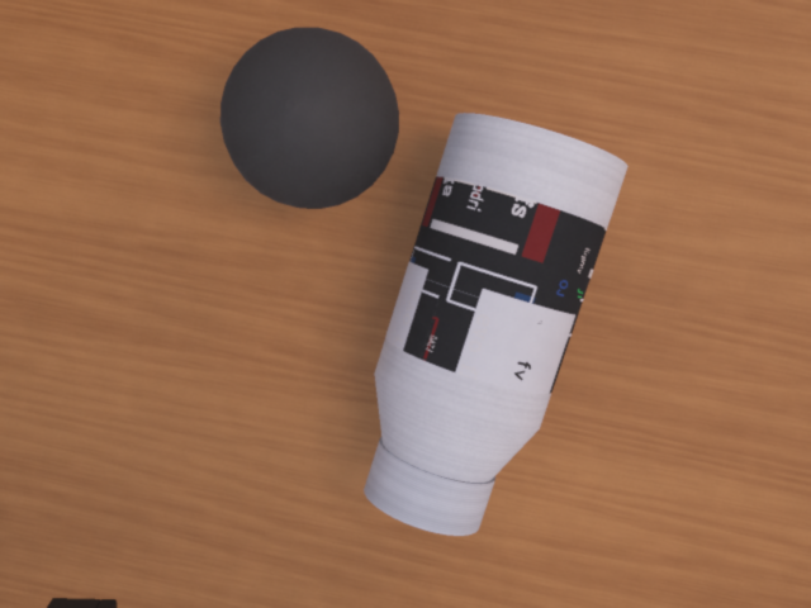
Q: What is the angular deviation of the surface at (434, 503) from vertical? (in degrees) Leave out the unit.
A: 82
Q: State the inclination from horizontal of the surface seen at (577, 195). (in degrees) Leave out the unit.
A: 30
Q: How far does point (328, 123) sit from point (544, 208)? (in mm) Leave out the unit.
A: 50
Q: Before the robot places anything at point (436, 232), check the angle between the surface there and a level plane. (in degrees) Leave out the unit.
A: 51
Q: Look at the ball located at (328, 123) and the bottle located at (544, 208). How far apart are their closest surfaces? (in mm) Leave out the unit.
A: 12
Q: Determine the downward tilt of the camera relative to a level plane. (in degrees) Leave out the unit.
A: 83
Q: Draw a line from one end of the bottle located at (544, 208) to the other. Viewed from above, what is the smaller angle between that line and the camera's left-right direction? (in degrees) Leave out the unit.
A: 73
